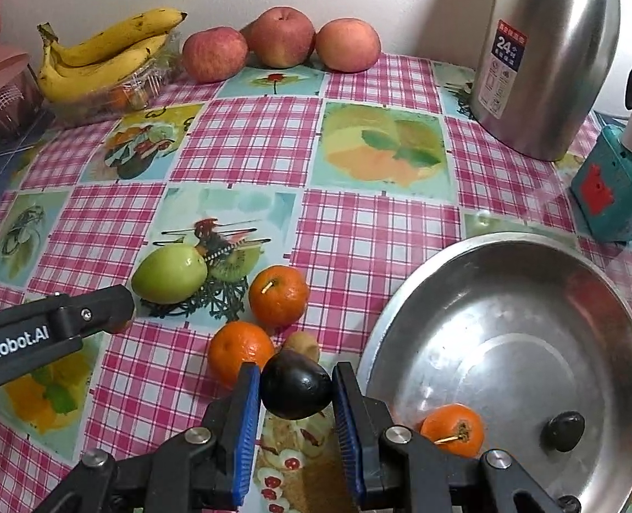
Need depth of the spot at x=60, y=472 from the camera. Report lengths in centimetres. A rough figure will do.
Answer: Close to 16 centimetres.
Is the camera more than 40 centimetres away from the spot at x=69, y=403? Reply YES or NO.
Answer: NO
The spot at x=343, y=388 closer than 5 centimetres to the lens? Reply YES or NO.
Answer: NO
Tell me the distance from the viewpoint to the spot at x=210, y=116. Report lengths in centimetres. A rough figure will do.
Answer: 32 centimetres, roughly.
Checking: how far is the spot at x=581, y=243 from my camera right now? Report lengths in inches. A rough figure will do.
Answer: It's 9 inches away.
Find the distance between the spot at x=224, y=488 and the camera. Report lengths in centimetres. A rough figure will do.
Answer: The camera is 6 centimetres from the spot at x=224, y=488.
